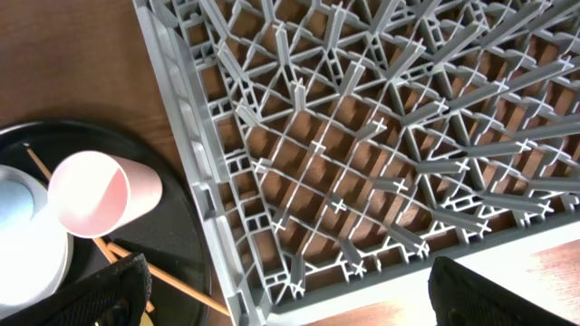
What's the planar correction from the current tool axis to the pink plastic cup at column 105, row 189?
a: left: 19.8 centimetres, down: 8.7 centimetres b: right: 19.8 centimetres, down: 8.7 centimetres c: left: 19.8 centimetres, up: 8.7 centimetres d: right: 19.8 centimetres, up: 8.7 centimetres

a: left: 19.8 centimetres, down: 8.7 centimetres

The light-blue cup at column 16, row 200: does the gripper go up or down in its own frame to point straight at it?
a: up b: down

b: down

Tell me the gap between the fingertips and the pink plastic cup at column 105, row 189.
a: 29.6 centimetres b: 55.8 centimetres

a: 29.6 centimetres

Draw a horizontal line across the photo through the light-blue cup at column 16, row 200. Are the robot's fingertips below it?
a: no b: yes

b: yes

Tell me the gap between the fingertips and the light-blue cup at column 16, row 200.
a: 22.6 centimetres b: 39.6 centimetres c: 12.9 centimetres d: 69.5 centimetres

b: 39.6 centimetres

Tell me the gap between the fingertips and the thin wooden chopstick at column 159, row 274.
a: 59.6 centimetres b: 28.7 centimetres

b: 28.7 centimetres

